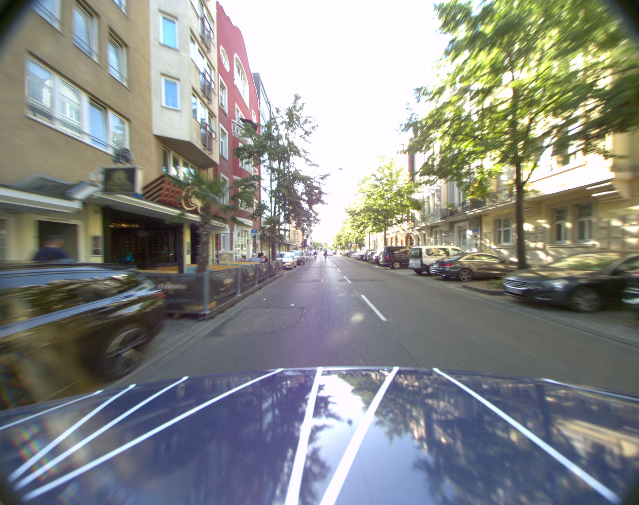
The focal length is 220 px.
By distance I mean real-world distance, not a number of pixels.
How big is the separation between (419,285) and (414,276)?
149 inches

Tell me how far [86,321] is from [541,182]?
693 inches

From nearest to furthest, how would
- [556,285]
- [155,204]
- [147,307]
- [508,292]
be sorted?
[147,307] < [556,285] < [508,292] < [155,204]

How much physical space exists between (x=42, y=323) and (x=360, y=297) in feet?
23.6

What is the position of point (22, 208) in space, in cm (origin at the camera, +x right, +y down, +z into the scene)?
(-621, -96, 466)

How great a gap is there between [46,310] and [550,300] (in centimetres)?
925

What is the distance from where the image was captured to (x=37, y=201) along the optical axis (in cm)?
486

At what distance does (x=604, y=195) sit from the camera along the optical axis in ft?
30.7

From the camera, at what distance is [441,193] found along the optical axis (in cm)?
2167

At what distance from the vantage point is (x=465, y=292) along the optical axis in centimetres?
879

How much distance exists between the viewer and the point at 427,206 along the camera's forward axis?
25.0 metres

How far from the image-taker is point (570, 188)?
1028 centimetres

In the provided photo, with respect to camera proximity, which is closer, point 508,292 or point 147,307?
point 147,307

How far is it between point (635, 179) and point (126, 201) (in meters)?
18.5

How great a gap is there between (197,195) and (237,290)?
303 cm

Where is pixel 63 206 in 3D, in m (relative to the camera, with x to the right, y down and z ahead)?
(-6.15, -1.16, 5.37)

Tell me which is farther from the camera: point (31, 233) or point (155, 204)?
point (155, 204)

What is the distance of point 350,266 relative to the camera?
23.5 metres

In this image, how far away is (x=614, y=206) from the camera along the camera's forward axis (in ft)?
31.1

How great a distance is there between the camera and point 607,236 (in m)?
9.67

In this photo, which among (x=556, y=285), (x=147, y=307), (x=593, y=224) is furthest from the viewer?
(x=593, y=224)

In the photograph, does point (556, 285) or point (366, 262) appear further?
point (366, 262)

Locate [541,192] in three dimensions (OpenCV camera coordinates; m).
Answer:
(11.54, -3.26, 11.75)
